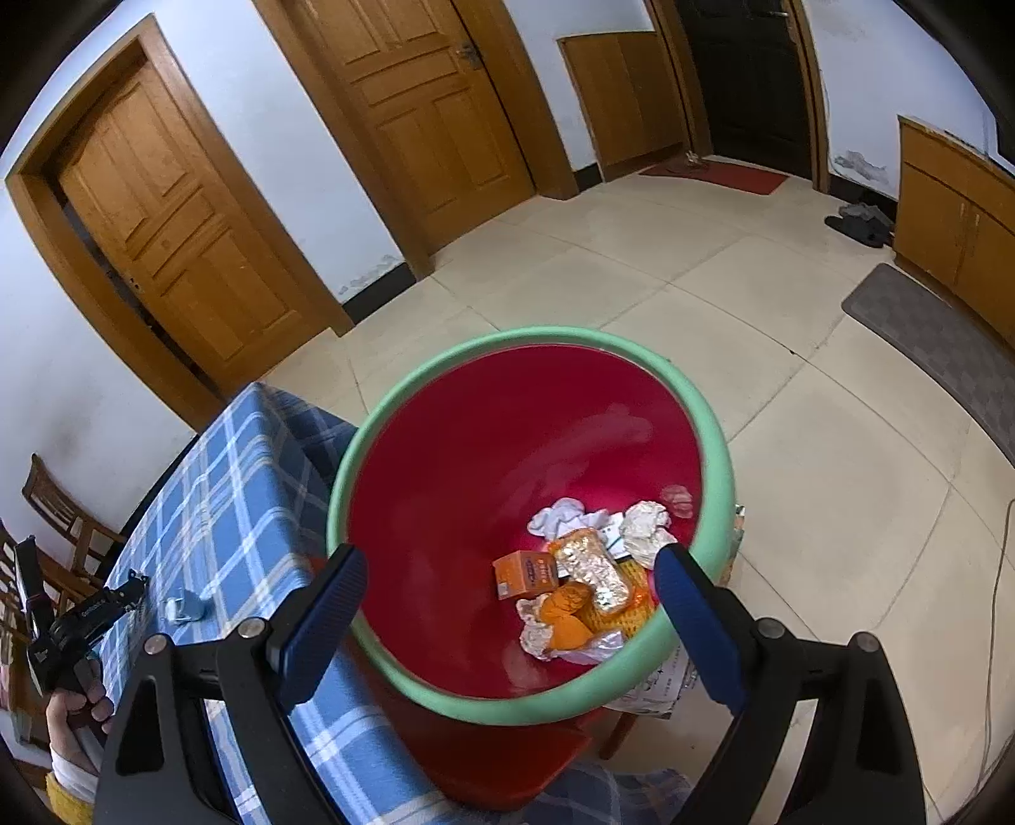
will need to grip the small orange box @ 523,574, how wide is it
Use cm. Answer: 6.3 cm
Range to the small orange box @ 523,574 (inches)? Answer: 14.5 in
